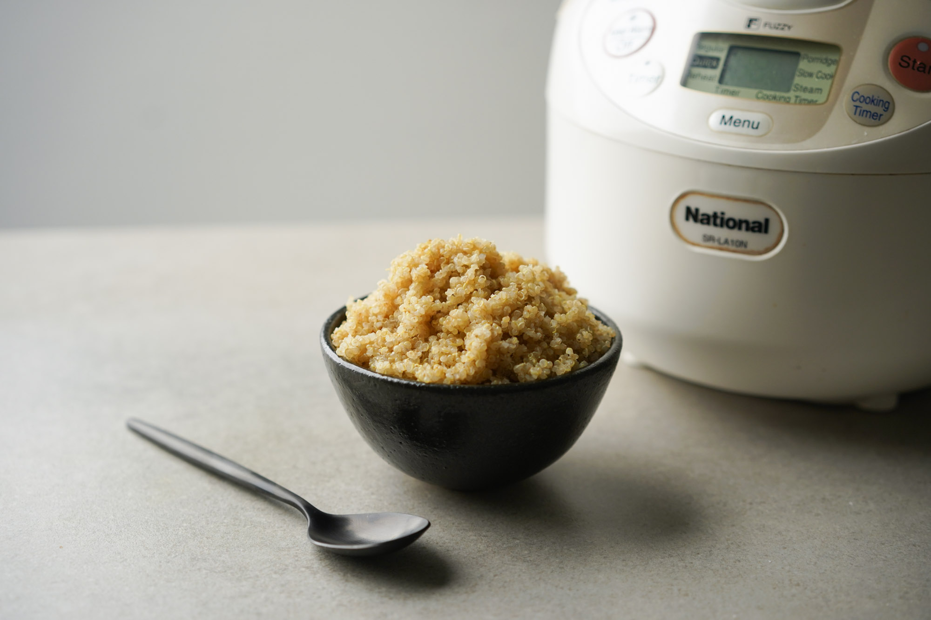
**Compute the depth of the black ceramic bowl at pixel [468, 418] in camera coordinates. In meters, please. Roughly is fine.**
The depth at the black ceramic bowl at pixel [468, 418] is 0.45 metres.

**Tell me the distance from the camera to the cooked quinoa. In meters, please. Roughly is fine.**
The distance between the lens and the cooked quinoa is 0.46 metres.

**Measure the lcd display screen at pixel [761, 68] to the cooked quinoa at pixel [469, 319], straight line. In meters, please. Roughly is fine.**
The distance separating the lcd display screen at pixel [761, 68] and the cooked quinoa at pixel [469, 319] is roughly 0.18 metres.

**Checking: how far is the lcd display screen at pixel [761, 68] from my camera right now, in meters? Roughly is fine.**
The picture puts the lcd display screen at pixel [761, 68] at a depth of 0.52 metres.

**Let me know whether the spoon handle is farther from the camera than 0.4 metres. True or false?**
True.

